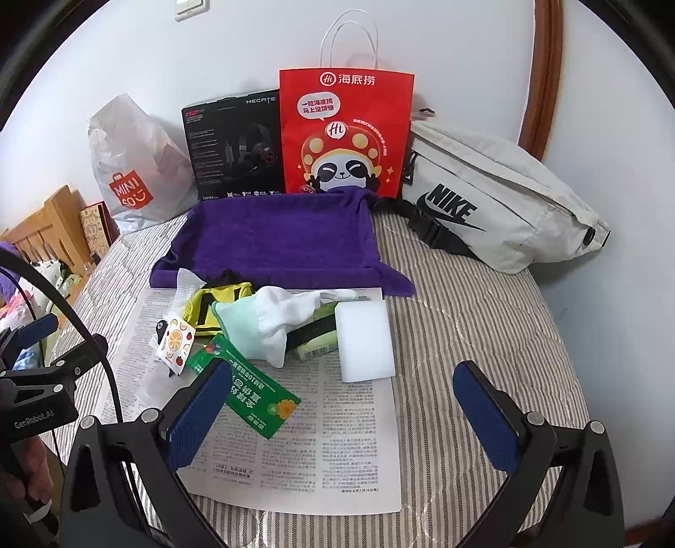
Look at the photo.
Consider two statements: the plain white rectangular foam block at (362, 322) is to the right of the green packet at (256, 398), and the plain white rectangular foam block at (362, 322) is to the left of the green packet at (256, 398). Which statement fails, the first claim or the second claim? The second claim.
For a narrow frame that holds only half the photo, right or left, which half should go in so the white nylon Nike bag at (514, 213) is included? Right.
Suppose I flip the picture like a mirror. Where does the plain white rectangular foam block at (362, 322) land relative to the green packet at (256, 398): right or left? Left.
